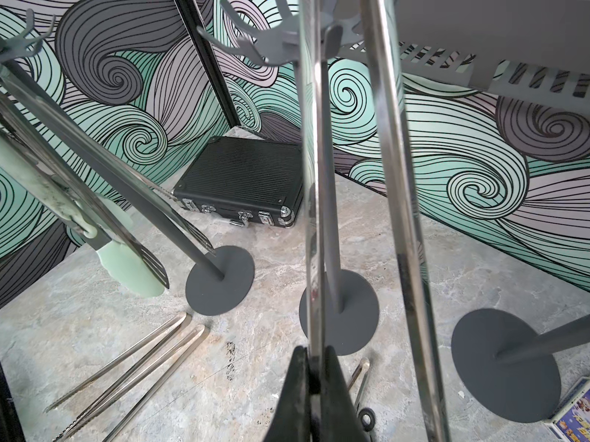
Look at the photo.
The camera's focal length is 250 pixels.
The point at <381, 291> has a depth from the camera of 45.4 centimetres.
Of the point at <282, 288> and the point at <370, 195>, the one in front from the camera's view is the point at <282, 288>.
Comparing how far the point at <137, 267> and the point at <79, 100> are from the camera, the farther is the point at <79, 100>.
